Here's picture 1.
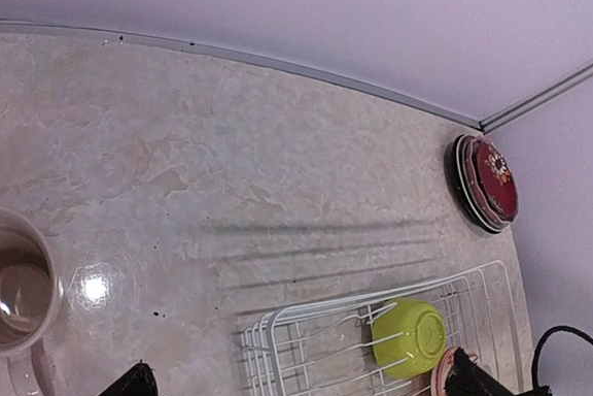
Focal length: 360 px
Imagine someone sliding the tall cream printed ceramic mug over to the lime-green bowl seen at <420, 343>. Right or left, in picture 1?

right

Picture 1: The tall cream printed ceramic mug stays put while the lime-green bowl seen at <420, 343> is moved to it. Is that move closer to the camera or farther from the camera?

closer

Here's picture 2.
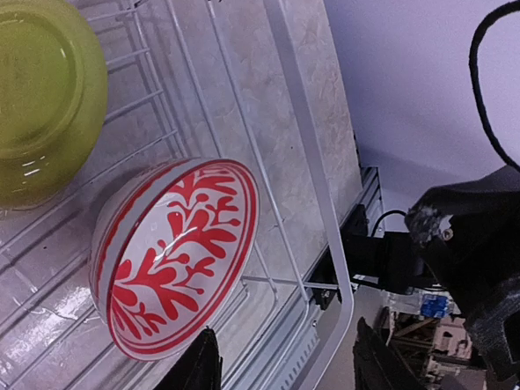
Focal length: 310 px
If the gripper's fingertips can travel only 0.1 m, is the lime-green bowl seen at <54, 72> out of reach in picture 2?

Yes

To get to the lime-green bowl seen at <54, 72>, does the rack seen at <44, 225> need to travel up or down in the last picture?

up

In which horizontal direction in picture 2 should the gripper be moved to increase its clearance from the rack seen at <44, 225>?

right

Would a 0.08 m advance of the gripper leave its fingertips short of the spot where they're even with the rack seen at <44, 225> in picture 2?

No

